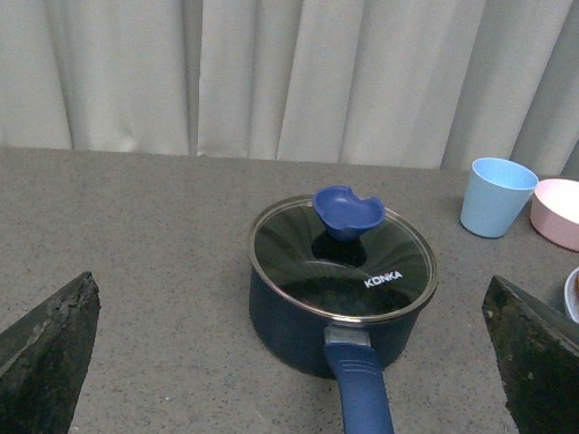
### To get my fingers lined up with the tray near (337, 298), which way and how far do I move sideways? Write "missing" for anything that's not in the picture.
missing

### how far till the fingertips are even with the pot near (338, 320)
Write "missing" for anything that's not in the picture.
18.1 cm

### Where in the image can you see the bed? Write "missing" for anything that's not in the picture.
missing

